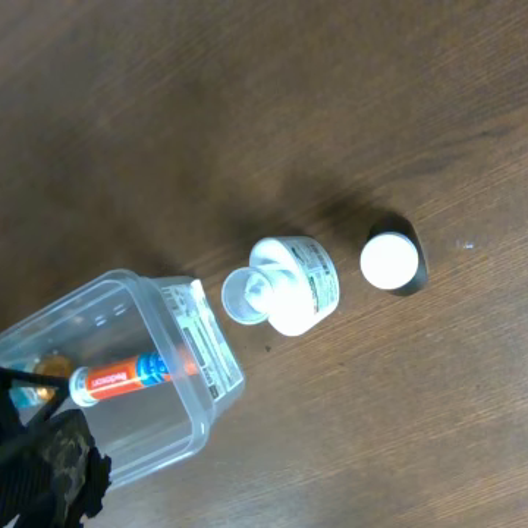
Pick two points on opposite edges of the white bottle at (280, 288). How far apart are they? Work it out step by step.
Real size ≈ 5.5 cm
Endpoints: (280, 238), (280, 330)
Apparent size = 330 - 238 = 92 px
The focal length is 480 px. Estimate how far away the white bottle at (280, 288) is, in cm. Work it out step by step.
Distance from the camera = focal length * real size / apparent size = 480 * 5.5 / 92 = 28.7 cm
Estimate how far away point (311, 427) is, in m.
0.389
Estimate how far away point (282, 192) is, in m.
0.381
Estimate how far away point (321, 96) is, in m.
0.367
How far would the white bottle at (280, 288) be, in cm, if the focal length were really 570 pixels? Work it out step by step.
Distance from the camera = focal length * real size / apparent size = 570 * 5.5 / 92 = 34.1 cm
